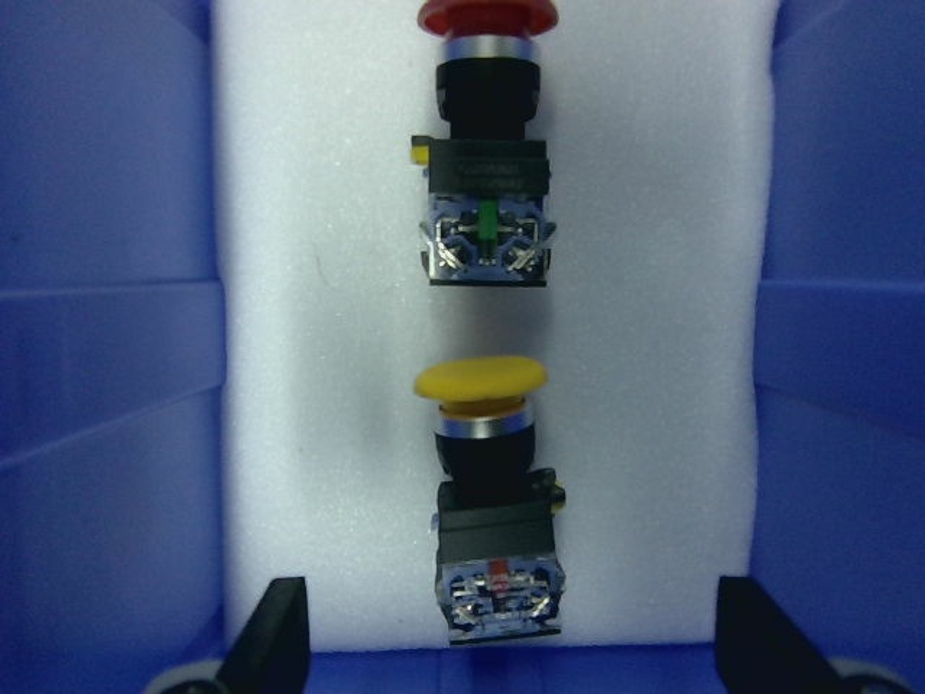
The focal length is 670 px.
How far must I push the gripper forward so the fingertips line up with the white foam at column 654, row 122? Answer: Approx. 0.061 m.
Is the white foam left or right of the gripper, and by how much? Answer: 0.045 m to the right.
Which way, up or down in its own camera frame, should the end effector shift to point directly at the white foam? Answer: Up.
